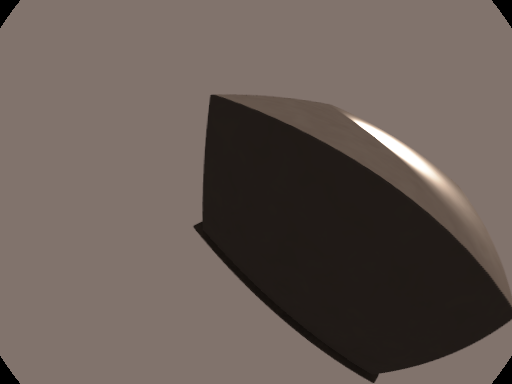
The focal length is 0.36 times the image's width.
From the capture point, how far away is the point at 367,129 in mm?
2491

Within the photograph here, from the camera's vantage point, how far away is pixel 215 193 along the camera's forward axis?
7.736ft

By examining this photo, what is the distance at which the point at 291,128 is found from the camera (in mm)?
1276

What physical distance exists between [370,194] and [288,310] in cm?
201.7

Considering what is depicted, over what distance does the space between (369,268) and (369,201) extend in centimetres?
57.2

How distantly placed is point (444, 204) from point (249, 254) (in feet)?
7.568

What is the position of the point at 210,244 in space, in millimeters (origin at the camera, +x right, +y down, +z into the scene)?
(-763, 881, 2924)

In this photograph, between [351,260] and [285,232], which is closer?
[351,260]

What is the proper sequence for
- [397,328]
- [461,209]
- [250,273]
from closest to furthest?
1. [397,328]
2. [461,209]
3. [250,273]

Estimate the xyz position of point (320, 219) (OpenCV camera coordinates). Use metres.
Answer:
(0.507, 0.216, 1.369)

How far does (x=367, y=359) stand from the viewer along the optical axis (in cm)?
137.4

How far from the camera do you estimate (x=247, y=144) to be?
5.408 feet

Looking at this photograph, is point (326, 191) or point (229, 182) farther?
point (229, 182)

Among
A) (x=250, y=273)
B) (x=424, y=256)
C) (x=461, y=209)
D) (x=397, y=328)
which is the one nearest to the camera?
(x=424, y=256)

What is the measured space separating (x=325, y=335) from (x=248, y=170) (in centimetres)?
235.3

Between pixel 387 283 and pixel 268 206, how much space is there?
4.224 ft

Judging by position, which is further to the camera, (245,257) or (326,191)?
(245,257)

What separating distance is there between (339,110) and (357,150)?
2.819 meters

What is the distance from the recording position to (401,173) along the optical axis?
1202mm

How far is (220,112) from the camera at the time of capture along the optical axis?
175.4 cm

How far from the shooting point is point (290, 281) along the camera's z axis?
1902 millimetres

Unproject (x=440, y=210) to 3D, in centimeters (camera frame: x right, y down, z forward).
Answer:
(141.4, 14.2, 88.8)

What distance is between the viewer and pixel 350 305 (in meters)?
1.388
